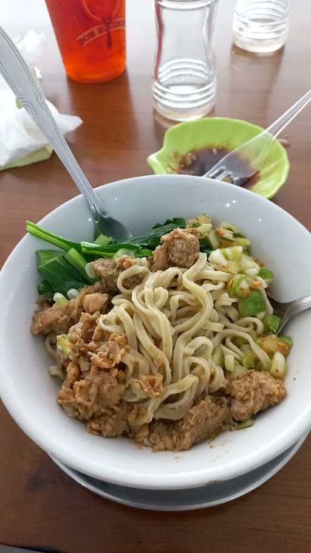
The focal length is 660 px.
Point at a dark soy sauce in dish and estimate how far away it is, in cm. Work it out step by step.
Position in the image: (212, 158)
Edges: (181, 158), (259, 171)
Size in the image = sqrt((259 - 181)**2 + (171 - 158)**2) = 79 px
Actual size ~ 5.6 cm
Depth = focal length * actual size / size in the image = 660 * 5.6 / 79 = 46.8 cm
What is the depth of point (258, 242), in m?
0.384
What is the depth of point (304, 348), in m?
0.346
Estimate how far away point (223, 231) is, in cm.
38.6
